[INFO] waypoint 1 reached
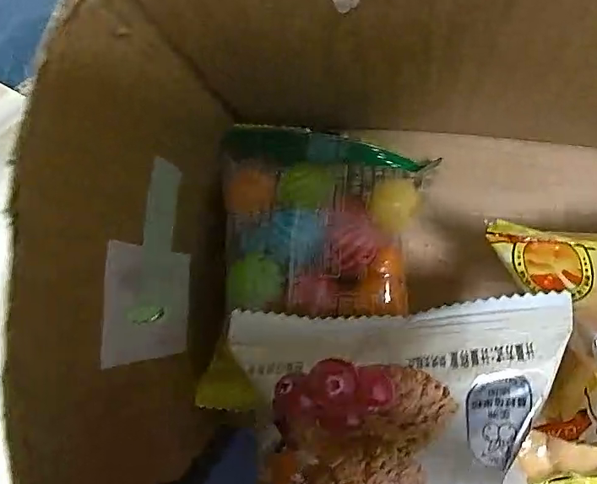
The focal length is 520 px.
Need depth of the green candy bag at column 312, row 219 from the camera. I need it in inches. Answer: 6 in
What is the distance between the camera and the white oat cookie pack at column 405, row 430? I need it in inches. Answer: 4 in
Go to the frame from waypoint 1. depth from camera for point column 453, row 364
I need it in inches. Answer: 4 in
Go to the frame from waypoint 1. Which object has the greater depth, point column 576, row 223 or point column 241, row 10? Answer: point column 576, row 223
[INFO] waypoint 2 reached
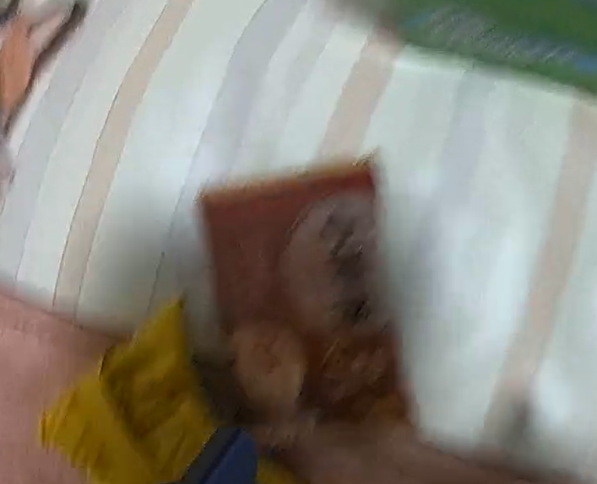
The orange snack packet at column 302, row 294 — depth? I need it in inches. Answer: 6 in
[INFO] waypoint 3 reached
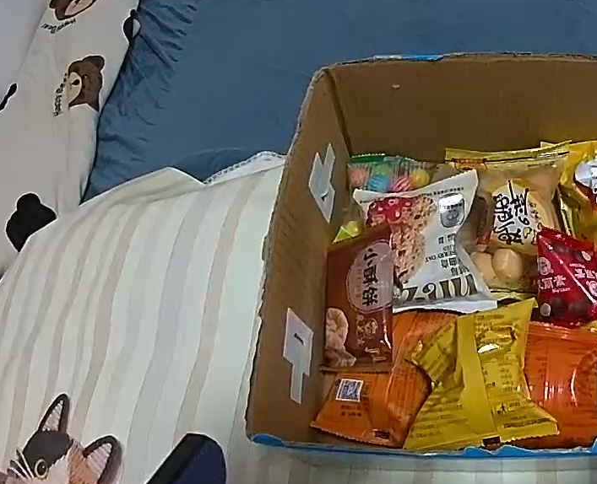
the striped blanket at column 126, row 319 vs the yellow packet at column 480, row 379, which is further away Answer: the striped blanket
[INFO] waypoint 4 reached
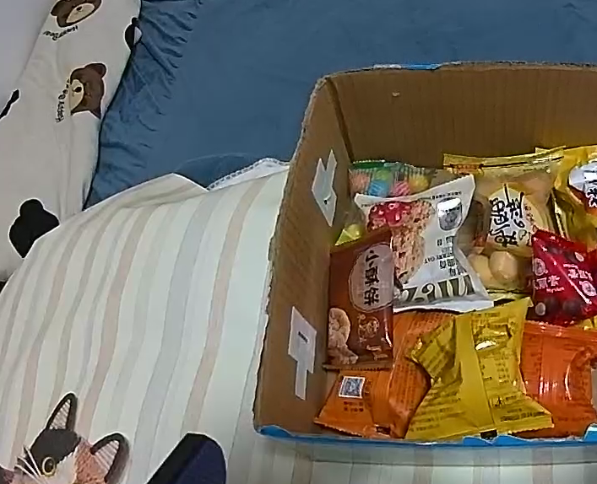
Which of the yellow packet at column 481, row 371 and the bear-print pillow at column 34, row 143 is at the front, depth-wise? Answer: the yellow packet
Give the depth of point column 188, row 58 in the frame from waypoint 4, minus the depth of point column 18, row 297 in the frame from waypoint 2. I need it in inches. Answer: 39 in
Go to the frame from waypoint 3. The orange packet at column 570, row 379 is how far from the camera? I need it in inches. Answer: 10 in
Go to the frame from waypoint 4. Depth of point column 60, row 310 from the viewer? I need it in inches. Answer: 16 in
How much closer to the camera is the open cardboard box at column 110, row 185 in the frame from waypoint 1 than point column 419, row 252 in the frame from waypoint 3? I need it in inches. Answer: 8 in
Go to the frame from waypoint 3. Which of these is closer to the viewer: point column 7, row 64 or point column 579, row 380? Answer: point column 579, row 380
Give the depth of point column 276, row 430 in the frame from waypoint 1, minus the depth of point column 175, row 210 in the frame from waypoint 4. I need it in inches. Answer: -12 in
